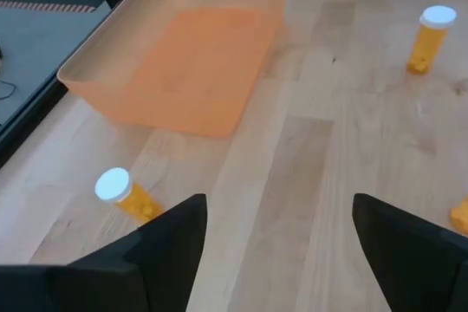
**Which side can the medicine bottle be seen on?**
left

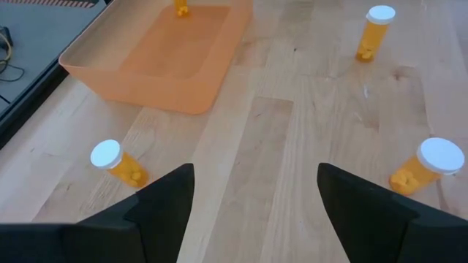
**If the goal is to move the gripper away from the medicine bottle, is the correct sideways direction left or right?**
left

